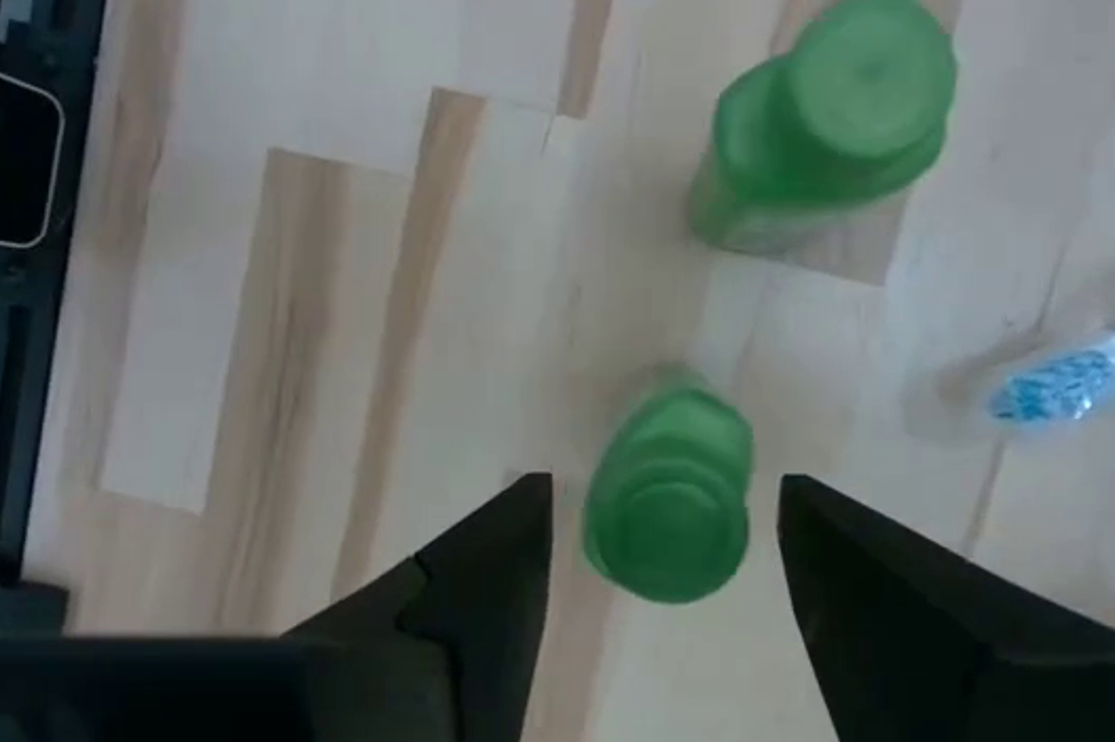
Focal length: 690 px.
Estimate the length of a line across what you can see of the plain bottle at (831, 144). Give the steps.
True size ≈ 2.7 cm
Edge pixels: (765, 61), (877, 202)
Size in pixels = √((877 − 765)² + (202 − 61)²) = 180 px
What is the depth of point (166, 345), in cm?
20.1
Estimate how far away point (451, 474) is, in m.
0.20
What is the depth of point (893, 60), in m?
0.09
